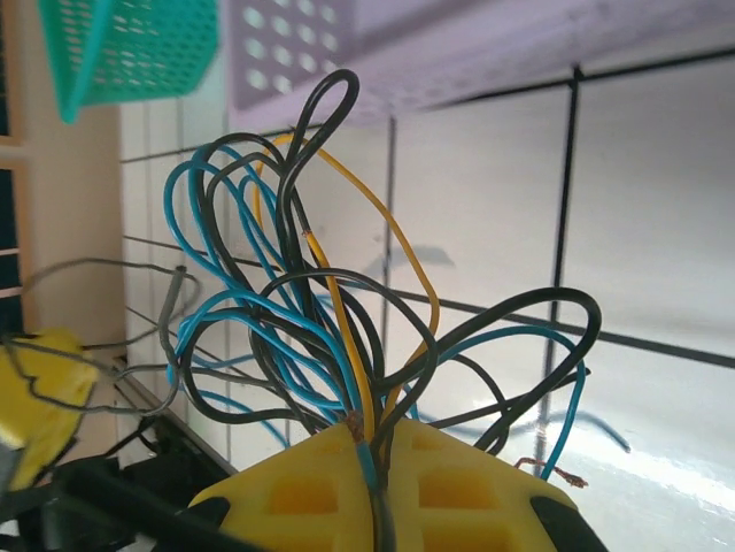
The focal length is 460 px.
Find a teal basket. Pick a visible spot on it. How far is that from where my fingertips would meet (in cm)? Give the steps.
Where the fingertips would meet: at (377, 448), depth ≈ 9.3 cm
Teal basket: at (116, 51), depth ≈ 32.2 cm
Ahead = object depth - fingertip depth = 32.2 - 9.3 = 22.9 cm
Right of the fingertips ≈ -18.2 cm
Down from the fingertips ≈ -19.9 cm
Straight-line distance = √(ahead² + right² + down²) = √(22.9² + (-18.2)² + (-19.9)²) = 35.4 cm
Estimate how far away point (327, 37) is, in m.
0.253
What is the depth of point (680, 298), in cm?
15.9
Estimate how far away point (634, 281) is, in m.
0.169
